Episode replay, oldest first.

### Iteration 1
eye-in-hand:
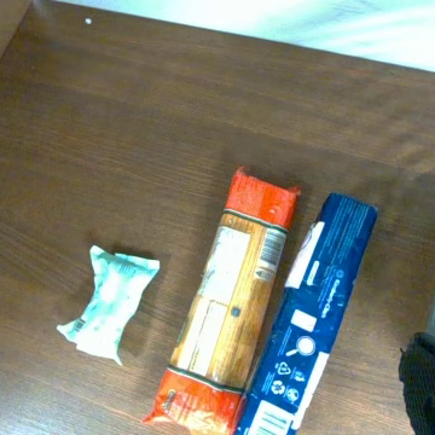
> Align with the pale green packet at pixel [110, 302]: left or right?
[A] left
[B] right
A
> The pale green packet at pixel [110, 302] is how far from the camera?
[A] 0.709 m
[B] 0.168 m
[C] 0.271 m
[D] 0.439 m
D

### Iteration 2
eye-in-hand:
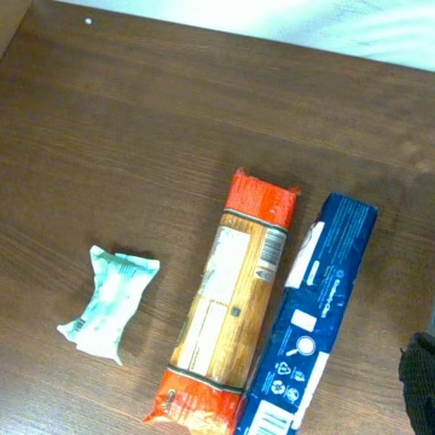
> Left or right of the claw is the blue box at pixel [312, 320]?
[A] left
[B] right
B

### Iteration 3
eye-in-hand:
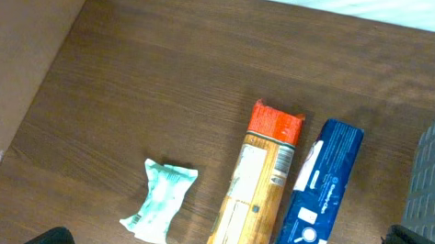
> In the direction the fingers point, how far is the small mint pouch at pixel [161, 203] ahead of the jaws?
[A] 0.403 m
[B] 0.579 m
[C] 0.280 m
C
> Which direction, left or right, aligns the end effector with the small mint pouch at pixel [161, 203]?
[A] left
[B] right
A
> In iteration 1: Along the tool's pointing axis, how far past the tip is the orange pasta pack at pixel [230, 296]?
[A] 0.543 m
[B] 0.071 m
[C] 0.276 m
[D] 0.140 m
C
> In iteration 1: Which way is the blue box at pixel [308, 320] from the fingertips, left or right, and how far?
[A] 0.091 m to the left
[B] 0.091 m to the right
B
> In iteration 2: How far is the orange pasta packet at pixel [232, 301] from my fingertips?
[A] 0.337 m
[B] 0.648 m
A
